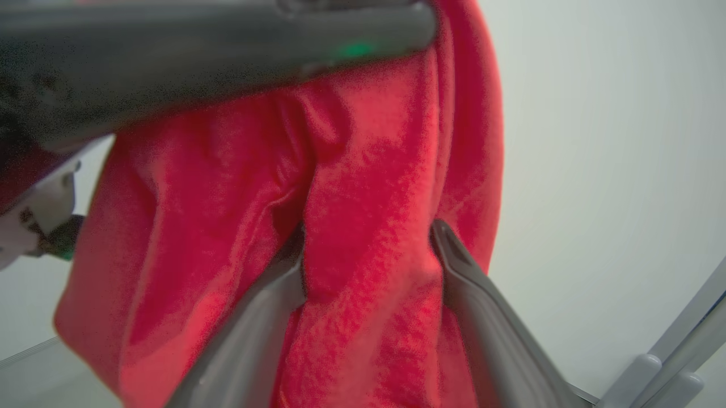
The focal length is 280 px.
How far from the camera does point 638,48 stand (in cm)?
38.5

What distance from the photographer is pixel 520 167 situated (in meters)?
0.52

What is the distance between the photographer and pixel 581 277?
49.8 cm

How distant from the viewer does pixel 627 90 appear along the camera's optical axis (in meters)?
0.41

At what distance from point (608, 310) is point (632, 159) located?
0.886 feet

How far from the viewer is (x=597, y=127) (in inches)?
17.24

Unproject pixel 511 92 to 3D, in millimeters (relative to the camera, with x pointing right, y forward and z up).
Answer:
(265, 495, 199)

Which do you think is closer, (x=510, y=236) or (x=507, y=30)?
(x=507, y=30)

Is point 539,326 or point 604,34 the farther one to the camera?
point 539,326

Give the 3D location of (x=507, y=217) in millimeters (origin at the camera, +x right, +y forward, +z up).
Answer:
(283, 544, -29)

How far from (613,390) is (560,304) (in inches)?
7.45

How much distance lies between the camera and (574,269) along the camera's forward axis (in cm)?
50.1

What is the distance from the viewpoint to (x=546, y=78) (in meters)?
0.46

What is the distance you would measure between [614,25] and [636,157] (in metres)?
0.20

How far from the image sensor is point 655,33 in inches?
14.54

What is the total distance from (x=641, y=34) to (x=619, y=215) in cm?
27.5

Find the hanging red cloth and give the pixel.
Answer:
[363, 254]
